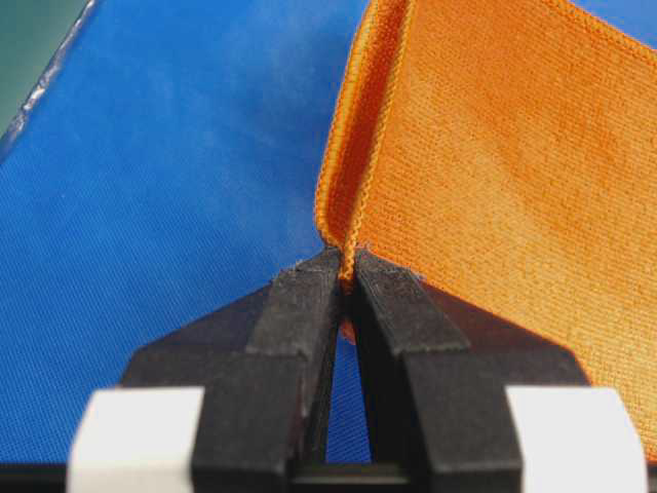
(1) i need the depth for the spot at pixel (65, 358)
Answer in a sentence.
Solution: Measured from the camera, the spot at pixel (65, 358) is 25.5 cm away.
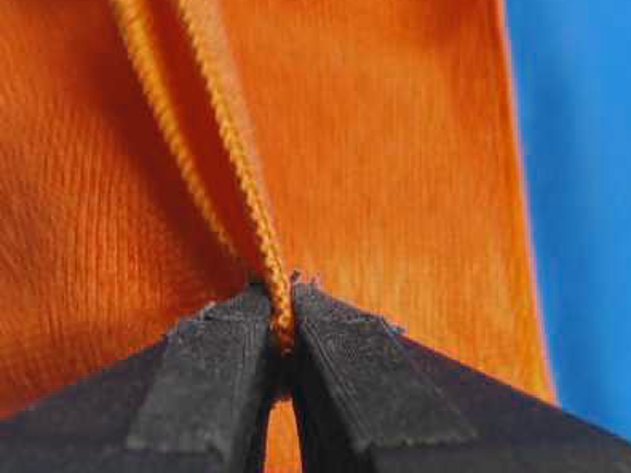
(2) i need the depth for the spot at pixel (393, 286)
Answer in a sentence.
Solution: Measured from the camera, the spot at pixel (393, 286) is 23.6 cm away.
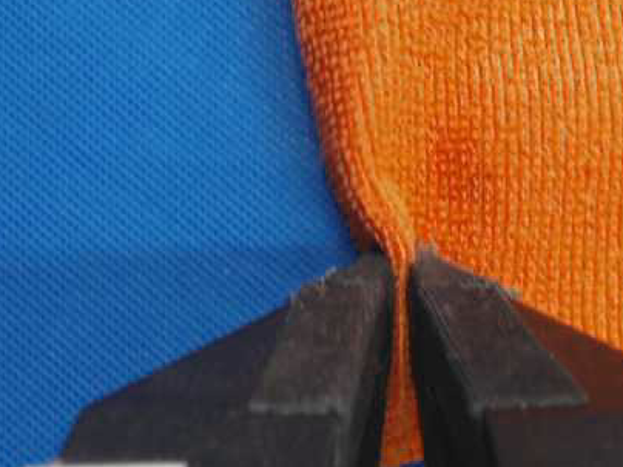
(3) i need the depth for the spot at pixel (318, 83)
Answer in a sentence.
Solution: Measured from the camera, the spot at pixel (318, 83) is 16.6 cm away.
